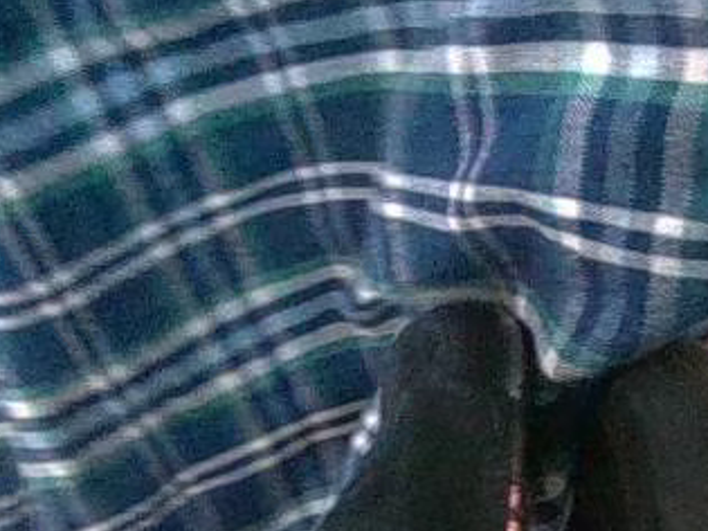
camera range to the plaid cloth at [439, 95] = 91 mm
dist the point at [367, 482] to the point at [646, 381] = 23 mm
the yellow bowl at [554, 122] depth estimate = Not in the image
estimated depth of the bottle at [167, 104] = Can't see any bottle
